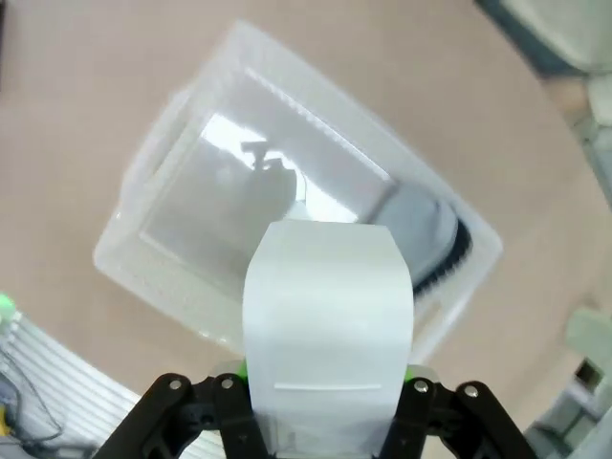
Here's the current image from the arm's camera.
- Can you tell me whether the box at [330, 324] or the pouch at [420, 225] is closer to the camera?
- the box
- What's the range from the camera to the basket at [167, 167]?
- 29.9 centimetres
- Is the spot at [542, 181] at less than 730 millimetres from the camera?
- yes
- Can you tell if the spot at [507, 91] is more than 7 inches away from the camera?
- yes
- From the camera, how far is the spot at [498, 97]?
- 28.9 centimetres
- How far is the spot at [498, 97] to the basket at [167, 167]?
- 32.8 centimetres
